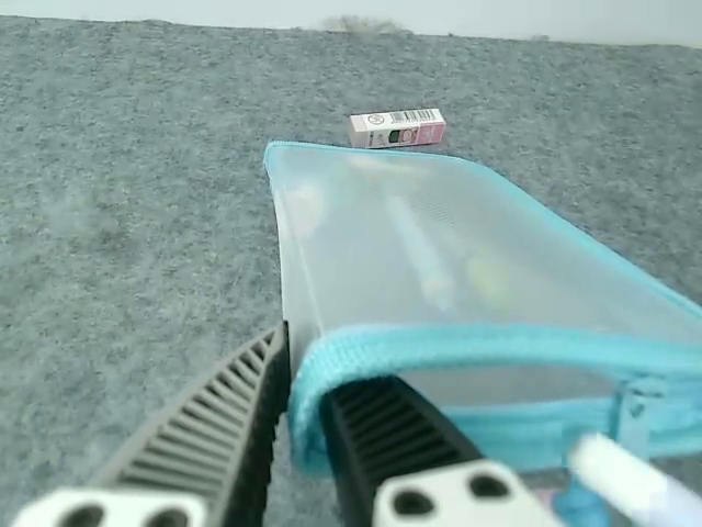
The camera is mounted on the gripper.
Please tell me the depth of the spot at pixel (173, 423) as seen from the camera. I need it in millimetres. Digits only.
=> 94
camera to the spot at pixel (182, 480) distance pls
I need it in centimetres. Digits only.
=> 8.1
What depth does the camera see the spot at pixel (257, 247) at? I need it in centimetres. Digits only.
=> 28.3
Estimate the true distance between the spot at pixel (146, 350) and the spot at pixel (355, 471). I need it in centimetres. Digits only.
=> 18.7
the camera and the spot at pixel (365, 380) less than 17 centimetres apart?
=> yes
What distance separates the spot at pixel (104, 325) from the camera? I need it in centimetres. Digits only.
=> 24.7
